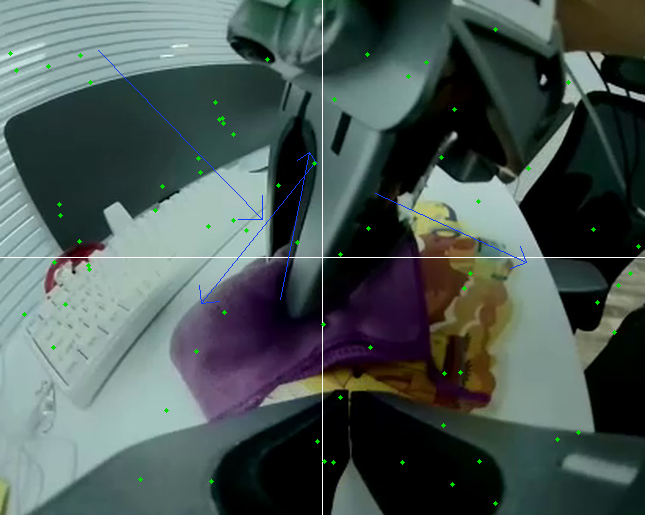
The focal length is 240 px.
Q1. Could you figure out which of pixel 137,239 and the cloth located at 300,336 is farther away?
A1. pixel 137,239

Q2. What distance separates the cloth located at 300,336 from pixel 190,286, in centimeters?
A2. 13.4 cm

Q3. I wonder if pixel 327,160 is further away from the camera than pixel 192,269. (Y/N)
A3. N

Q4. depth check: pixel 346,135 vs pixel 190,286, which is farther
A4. pixel 190,286

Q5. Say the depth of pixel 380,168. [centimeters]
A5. 7.1 cm

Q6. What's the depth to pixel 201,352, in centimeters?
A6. 10.1 cm

